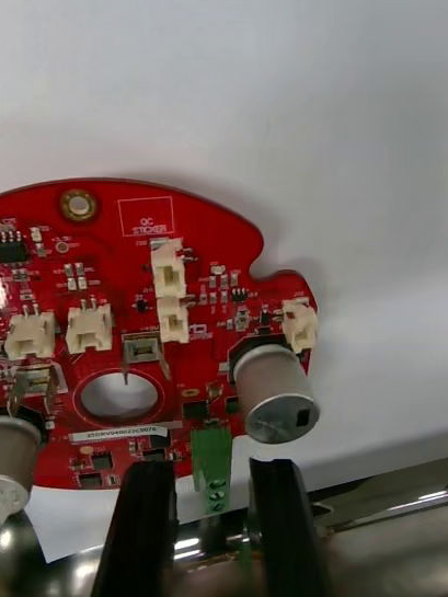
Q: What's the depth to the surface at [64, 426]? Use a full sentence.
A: Seen from the camera, the surface at [64, 426] lies at a depth of 10.6 centimetres.
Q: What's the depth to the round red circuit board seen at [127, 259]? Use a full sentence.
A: Seen from the camera, the round red circuit board seen at [127, 259] lies at a depth of 8.0 centimetres.
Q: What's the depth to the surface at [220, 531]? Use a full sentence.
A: Seen from the camera, the surface at [220, 531] lies at a depth of 13.5 centimetres.
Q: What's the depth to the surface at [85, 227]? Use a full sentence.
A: Seen from the camera, the surface at [85, 227] lies at a depth of 7.5 centimetres.
